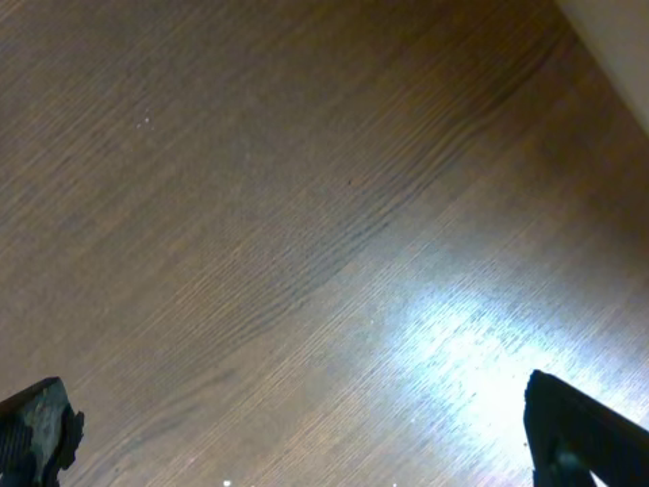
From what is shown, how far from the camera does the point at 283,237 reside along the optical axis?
319 mm

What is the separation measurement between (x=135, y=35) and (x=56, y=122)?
7.9 cm

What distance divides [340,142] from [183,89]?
0.117 metres

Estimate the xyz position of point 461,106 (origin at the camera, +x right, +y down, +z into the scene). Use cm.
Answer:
(10.4, -10.5, 34.5)

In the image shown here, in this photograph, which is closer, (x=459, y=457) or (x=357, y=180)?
(x=357, y=180)

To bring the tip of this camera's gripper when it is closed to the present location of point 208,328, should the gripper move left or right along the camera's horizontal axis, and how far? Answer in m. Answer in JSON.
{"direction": "left", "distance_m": 0.074}

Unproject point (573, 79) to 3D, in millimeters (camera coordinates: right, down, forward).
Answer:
(197, -131, 367)

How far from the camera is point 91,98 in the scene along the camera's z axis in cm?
27.9

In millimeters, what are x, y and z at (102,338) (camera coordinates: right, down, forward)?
(-156, 67, 293)

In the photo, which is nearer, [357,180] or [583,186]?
[357,180]

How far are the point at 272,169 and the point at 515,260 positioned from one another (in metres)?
0.208

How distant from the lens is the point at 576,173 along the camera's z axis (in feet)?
1.227

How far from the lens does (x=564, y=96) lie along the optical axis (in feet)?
1.200

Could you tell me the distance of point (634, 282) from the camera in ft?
1.300

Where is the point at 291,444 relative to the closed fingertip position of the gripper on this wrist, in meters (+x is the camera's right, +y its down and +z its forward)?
(-0.016, 0.119, 0.239)

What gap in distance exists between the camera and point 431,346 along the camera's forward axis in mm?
355

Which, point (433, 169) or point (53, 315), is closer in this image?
point (53, 315)

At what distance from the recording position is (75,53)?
10.83 inches

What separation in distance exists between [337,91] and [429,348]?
0.209m

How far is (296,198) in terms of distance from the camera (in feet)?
1.047

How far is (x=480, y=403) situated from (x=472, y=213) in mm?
155

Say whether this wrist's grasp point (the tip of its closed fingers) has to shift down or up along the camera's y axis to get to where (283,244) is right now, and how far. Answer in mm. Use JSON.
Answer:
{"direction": "up", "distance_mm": 34}

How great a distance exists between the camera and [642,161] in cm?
38.8

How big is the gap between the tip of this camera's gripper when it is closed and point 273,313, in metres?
0.230

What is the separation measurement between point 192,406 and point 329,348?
0.359ft
